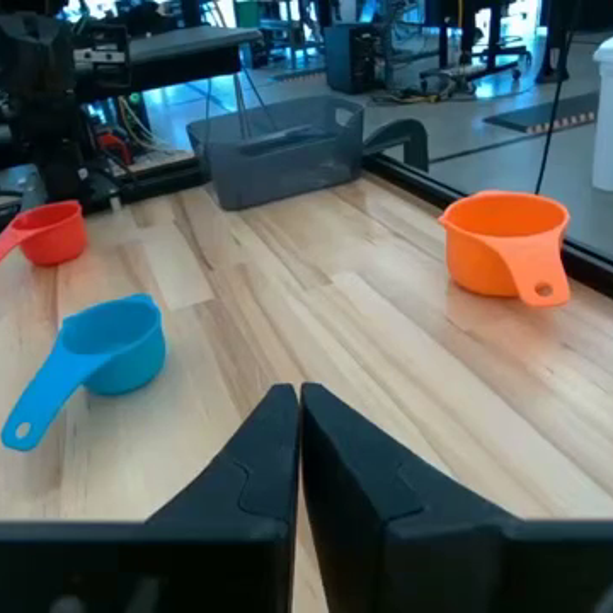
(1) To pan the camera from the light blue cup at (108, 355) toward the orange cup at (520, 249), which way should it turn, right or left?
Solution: right
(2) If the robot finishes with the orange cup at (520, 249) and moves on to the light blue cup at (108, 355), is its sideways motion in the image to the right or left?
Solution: left
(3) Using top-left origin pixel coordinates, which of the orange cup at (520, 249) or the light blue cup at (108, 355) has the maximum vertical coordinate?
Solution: the light blue cup
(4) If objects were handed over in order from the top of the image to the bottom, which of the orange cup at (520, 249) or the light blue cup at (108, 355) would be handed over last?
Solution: the light blue cup
